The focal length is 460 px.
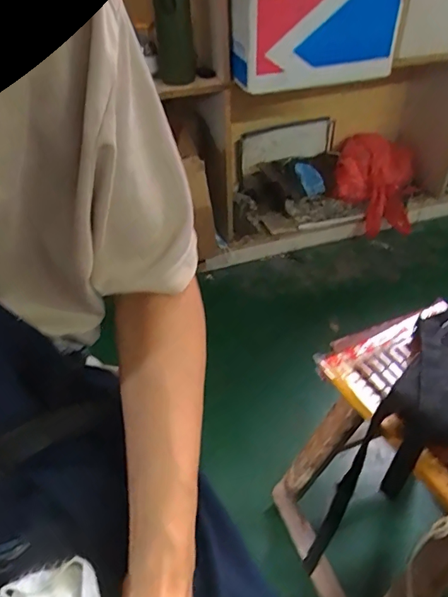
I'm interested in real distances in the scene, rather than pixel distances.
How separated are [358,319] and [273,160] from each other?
26.95 inches

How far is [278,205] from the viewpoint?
64.47 inches

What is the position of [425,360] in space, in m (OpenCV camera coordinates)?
(0.260, 0.080, 0.595)

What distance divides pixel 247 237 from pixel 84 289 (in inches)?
46.57

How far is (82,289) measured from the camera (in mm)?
352

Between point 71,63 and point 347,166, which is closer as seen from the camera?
point 71,63

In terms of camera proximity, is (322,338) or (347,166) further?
(347,166)

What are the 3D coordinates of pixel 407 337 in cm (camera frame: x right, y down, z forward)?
(28.6, 6.1, 71.6)

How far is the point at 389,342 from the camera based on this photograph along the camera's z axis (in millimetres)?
690

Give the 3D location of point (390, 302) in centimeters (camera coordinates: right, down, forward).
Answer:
(51.3, 1.1, 141.8)

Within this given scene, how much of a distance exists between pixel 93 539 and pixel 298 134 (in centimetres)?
155.0

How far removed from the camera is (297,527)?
0.889 m

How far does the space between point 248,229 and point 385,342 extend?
0.924 meters

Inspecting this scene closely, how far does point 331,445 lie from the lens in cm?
80.7

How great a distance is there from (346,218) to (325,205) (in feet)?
0.431

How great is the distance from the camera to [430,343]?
0.610 m

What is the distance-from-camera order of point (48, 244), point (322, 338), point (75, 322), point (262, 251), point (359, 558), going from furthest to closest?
point (262, 251)
point (322, 338)
point (359, 558)
point (75, 322)
point (48, 244)

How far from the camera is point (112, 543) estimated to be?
354mm

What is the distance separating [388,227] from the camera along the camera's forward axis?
1579mm

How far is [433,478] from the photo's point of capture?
0.546 m

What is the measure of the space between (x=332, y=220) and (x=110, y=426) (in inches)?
49.17

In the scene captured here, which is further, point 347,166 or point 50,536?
point 347,166

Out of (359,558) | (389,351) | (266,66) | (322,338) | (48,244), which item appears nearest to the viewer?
(48,244)
